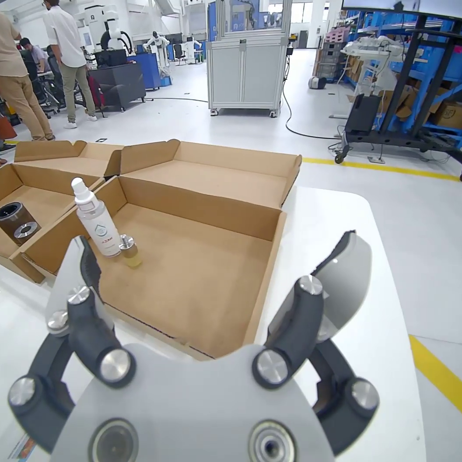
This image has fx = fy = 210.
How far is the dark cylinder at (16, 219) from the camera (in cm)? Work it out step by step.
Real size ≈ 5.0 cm
Endpoints: (4, 231), (27, 210)
Apparent size = √((27 − 4)² + (231 − 210)²) = 31 px
Depth = focal length × real size ÷ apparent size = 210 × 5.0 ÷ 31 = 33.9 cm
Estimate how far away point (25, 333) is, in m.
0.275
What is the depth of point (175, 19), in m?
5.389
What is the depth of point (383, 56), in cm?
159.1
